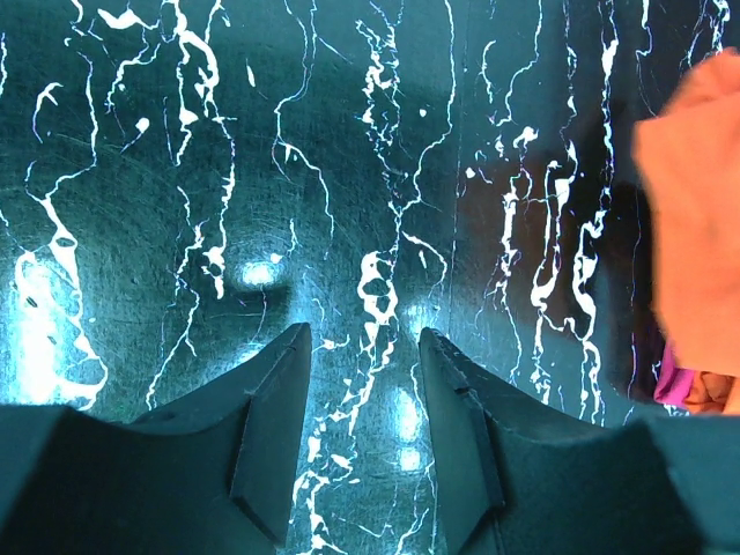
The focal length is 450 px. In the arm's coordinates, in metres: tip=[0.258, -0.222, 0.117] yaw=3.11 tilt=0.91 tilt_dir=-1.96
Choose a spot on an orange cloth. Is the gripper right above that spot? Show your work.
Orange cloth: at (687, 147)
Spot straight below the gripper: (287, 309)
Offset right in the picture ≈ 0.233 m
Offset up in the picture ≈ 0.100 m
Picture right, in the arm's axes = (cos(yaw), sin(yaw)) = (cos(3.11), sin(3.11)) = (-1.000, 0.032)
Picture up, in the arm's axes = (-sin(yaw), cos(yaw)) = (-0.032, -1.000)
Move = offset right × picture right + offset up × picture up = 0.233 × (-1.000, 0.032) + 0.100 × (-0.032, -1.000) = (-0.236, -0.093) m
Target = tip + move = (0.258, -0.222) + (-0.236, -0.093) = (0.022, -0.315) m
Distance to move = √((-0.236)² + (-0.093)²) = 0.254 m
Lined up (within 0.02 m)? 0.254 ≥ 0.02, so no
